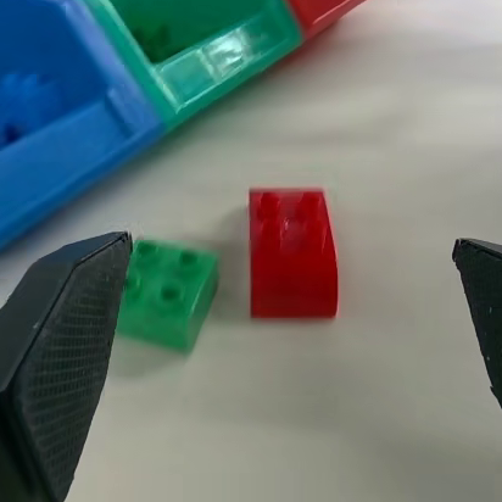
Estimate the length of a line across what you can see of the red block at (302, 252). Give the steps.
True size ≈ 3.0 cm
Opposite edges: (251, 254), (335, 252)
Size in the image = √((335 - 251)² + (254 - 252)²) = 84 px
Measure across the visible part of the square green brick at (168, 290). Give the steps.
True size ≈ 3.3 cm
Opposite edges: (156, 343), (179, 247)
Size in the image = √((179 - 156)² + (343 - 247)²) = 99 px
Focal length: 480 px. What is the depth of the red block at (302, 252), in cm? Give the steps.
Depth = focal length · true size / size in the image = 480 · 3.0 / 84 = 17.1 cm
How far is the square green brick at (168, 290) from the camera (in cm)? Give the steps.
Depth = focal length · true size / size in the image = 480 · 3.3 / 99 = 16.0 cm
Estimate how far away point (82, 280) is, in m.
0.076
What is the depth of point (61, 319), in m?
0.068
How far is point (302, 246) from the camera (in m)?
0.172
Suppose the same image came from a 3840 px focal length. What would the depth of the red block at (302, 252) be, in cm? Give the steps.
Depth = focal length · true size / size in the image = 3840 · 3.0 / 84 = 137.1 cm
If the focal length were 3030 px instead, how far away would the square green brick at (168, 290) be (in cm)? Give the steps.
Depth = focal length · true size / size in the image = 3030 · 3.3 / 99 = 101.0 cm
